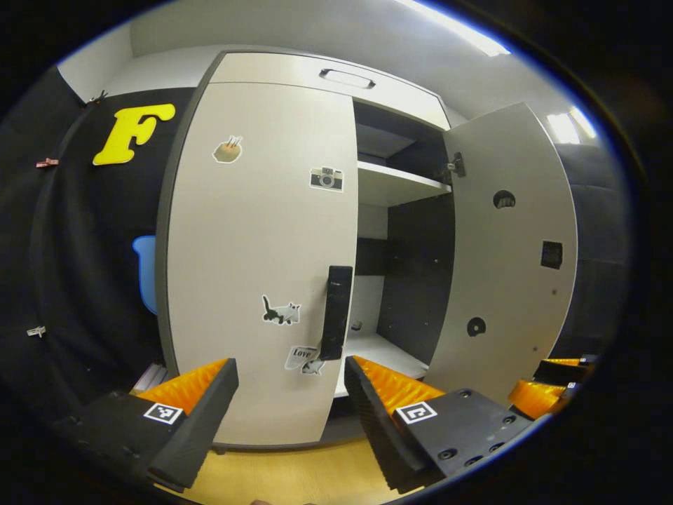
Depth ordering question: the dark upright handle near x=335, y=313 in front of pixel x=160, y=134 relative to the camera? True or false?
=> True.
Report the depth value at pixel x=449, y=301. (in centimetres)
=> Maybe 40.1 cm.
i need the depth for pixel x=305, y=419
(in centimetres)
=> 30.3 cm, roughly.
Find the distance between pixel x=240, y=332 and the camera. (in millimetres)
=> Pixel x=240, y=332 sits about 251 mm away.
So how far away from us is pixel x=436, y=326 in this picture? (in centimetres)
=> Roughly 44.0 cm from the viewpoint.
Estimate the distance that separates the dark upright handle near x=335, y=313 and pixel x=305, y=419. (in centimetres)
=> roughly 27.3 cm
